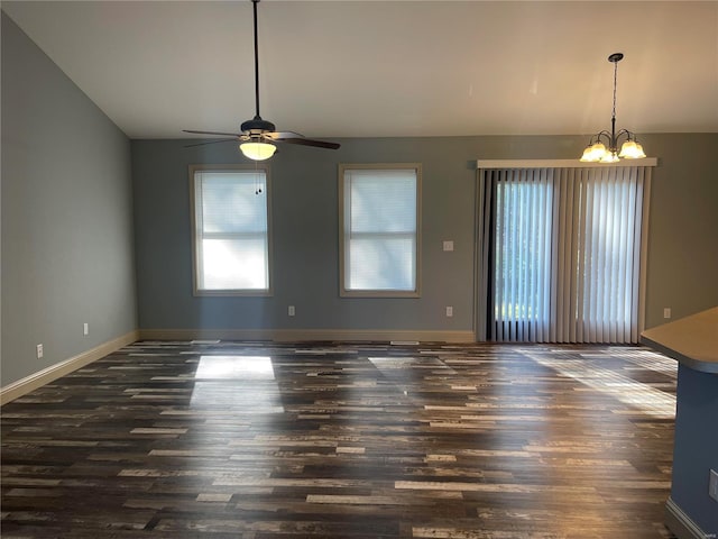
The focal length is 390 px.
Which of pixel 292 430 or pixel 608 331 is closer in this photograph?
pixel 292 430

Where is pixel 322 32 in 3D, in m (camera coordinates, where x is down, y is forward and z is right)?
(-2.10, 3.46, -0.32)

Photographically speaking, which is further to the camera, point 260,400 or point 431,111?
point 431,111

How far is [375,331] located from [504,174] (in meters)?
2.62

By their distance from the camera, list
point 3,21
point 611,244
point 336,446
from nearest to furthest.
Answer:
point 336,446
point 3,21
point 611,244

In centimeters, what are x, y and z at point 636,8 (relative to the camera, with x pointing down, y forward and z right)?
(-212, 317, 225)

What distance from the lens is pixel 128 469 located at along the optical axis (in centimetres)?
231

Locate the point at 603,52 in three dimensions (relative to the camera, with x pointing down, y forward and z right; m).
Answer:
(-1.99, 3.59, 2.24)

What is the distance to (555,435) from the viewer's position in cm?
270

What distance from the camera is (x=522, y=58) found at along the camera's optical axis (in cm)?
371

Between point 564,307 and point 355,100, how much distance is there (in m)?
3.64

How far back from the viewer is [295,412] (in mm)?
3049

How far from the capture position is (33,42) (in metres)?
3.52

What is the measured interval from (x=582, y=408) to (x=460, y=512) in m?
1.77

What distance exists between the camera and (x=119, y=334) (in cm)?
489

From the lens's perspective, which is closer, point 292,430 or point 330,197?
point 292,430

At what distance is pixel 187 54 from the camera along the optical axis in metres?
3.72

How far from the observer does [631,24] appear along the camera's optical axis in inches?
130

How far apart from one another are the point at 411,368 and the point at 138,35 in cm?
407

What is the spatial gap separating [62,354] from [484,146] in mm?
5276

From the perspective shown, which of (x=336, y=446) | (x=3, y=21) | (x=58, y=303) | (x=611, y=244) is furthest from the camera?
(x=611, y=244)

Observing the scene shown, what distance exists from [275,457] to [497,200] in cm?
398

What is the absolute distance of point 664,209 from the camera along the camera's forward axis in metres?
4.92
